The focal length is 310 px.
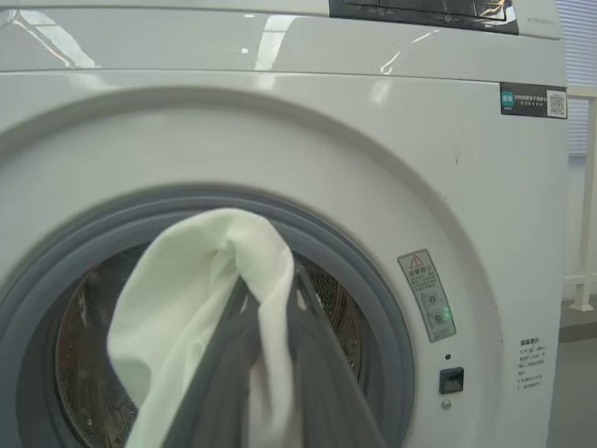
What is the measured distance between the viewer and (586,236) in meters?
1.246

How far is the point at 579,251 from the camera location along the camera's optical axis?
1257mm

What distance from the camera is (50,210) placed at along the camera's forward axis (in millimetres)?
170

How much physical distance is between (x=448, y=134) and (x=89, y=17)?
0.770ft

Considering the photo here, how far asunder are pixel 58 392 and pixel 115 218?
0.572ft

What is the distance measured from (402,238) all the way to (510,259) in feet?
0.286

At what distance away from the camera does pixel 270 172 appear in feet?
0.654

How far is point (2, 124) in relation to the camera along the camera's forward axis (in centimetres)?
14.8

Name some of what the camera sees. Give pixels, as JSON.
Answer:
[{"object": "grey ring", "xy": [375, 292]}]

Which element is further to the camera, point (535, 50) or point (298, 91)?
point (535, 50)

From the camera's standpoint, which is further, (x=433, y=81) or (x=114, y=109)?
(x=433, y=81)

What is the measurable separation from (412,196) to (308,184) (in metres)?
0.079

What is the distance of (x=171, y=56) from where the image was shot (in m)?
0.167

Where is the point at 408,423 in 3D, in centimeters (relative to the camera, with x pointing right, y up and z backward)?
(9.0, -16.3, -25.2)

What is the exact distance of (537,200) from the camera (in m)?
0.238

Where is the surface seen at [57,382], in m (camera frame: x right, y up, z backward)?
(-0.196, -0.130, -0.232)

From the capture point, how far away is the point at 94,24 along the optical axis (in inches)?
6.14
